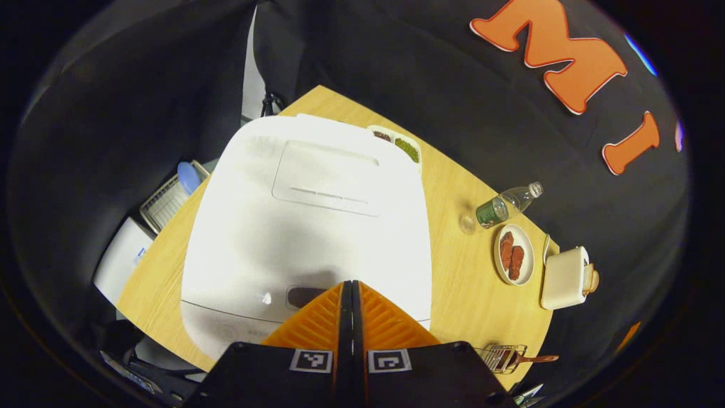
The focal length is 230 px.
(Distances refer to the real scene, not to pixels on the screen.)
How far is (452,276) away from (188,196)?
1.137m

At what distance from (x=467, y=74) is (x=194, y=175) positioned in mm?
1078

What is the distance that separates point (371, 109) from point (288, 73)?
414mm

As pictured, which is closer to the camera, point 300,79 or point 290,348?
point 290,348

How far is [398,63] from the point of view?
49.2cm

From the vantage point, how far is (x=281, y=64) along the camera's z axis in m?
0.689

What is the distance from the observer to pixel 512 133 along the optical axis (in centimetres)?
49.2

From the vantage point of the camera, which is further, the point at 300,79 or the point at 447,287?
the point at 300,79

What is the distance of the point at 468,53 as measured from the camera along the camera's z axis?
37.5 cm

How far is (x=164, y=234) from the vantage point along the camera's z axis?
0.266 m

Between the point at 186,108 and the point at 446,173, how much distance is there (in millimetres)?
886

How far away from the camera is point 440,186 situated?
562 mm

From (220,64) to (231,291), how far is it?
829 mm

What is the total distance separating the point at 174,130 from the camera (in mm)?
559

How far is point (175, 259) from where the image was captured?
0.259 metres

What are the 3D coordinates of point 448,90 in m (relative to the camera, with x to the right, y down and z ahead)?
(0.227, -0.328, 0.490)

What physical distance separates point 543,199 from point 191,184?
1.357 meters

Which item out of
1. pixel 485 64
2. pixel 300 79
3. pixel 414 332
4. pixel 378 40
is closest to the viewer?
pixel 414 332

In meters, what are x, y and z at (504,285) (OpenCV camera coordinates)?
(0.390, 0.254, 0.498)

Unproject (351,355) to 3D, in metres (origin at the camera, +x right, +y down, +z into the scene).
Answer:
(-0.003, 0.071, 0.074)

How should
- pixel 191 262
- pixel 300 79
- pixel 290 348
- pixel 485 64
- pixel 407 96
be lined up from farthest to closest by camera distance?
pixel 300 79, pixel 407 96, pixel 485 64, pixel 191 262, pixel 290 348

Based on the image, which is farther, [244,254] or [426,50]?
[426,50]

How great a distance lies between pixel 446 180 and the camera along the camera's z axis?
0.586 meters
